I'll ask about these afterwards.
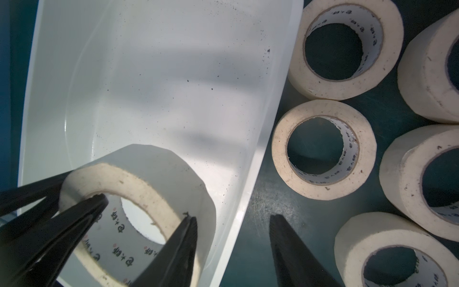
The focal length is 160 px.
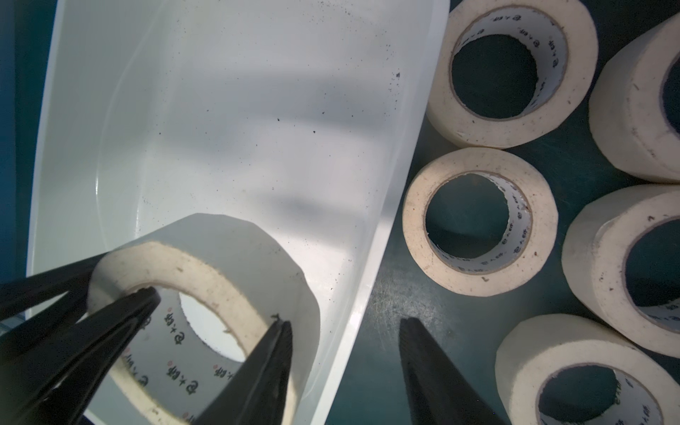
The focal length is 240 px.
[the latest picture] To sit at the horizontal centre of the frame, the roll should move left.
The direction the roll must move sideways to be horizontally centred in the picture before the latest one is left.
